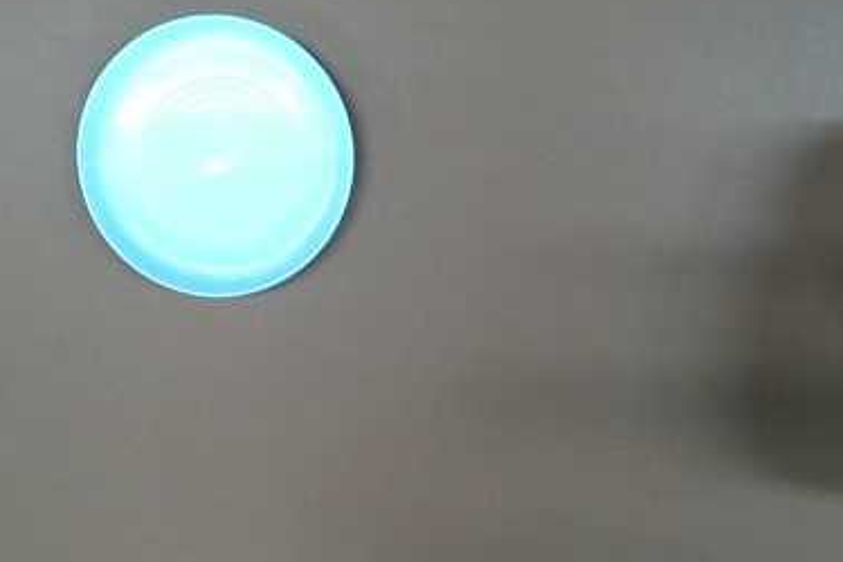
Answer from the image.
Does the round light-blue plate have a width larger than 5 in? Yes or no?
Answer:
yes
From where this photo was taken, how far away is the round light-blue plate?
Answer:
The depth is 23.1 in.
